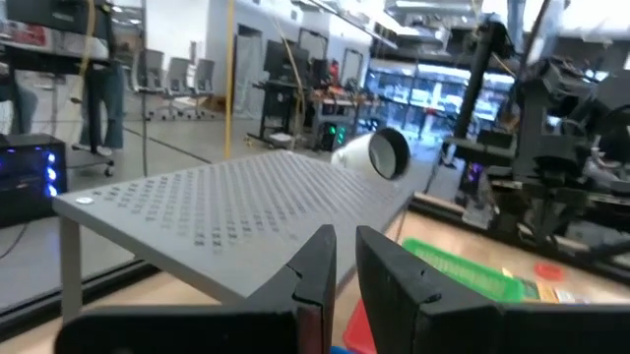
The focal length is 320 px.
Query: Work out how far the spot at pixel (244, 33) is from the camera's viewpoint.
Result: Approximately 4.24 metres.
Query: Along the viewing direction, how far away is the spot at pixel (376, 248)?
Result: Approximately 0.09 metres.
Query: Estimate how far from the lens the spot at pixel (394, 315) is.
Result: Approximately 0.07 metres.
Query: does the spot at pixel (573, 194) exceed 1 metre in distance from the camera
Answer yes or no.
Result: No.
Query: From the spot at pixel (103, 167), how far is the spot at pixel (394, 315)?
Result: Approximately 3.31 metres.
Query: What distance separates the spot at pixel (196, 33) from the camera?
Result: Approximately 4.29 metres.
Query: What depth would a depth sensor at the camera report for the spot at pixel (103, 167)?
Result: Approximately 2.78 metres.
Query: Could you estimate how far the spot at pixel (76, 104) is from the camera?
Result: Approximately 2.66 metres.
